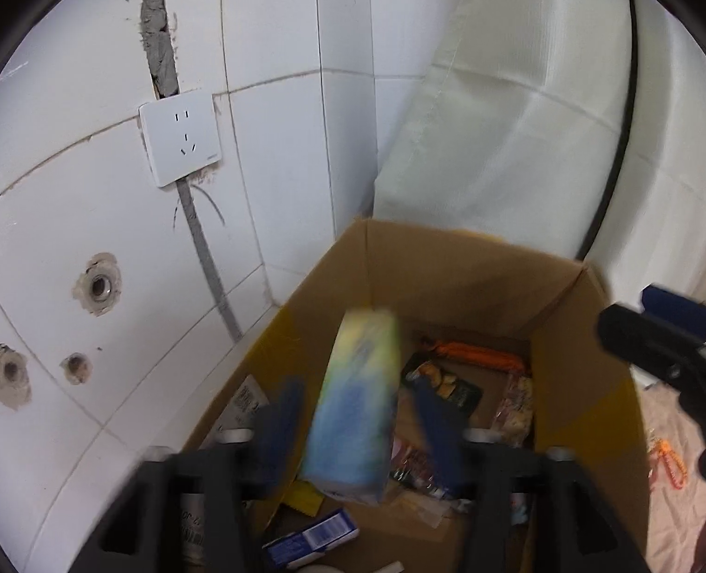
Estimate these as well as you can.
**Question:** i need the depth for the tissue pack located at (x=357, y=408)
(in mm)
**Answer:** 70 mm

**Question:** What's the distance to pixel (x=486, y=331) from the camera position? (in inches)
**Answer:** 12.3 in

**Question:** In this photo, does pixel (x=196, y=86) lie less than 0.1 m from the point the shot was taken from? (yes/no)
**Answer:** no

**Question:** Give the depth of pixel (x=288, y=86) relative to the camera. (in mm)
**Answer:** 226 mm

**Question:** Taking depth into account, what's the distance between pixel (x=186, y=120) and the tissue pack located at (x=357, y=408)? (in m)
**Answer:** 0.303 m

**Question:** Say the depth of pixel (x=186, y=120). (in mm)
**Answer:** 218 mm

